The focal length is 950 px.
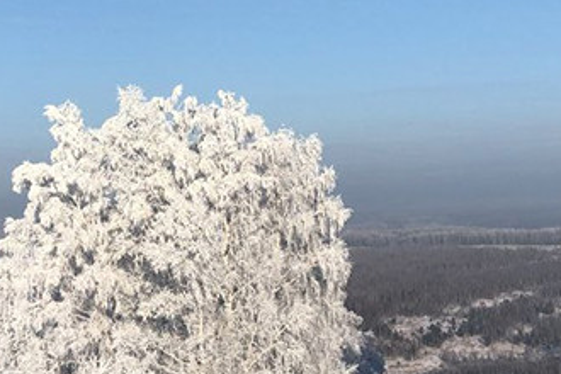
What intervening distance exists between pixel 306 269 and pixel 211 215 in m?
3.11

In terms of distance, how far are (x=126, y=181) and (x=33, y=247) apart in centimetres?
318

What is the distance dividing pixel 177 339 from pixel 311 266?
400cm

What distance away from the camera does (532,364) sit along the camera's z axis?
79088mm

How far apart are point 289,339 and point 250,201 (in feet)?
12.1

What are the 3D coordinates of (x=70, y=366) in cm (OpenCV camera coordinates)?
(-537, 458, 2458)

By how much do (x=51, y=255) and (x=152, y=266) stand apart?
9.19 ft

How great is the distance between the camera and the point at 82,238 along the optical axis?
24.3 m

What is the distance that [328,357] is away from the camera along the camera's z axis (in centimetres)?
2479

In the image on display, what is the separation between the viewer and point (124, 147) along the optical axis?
25633mm

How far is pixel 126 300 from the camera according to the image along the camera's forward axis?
2465cm

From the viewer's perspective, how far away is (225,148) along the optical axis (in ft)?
82.4

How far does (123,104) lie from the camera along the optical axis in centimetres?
2604

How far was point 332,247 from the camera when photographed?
25800mm

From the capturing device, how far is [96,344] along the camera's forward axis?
24375 millimetres

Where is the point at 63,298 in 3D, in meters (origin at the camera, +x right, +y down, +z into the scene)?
(-5.61, 2.87, 24.76)

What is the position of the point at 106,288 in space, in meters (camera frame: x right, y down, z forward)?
(-4.36, 2.52, 23.92)

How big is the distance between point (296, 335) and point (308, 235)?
2.89 meters
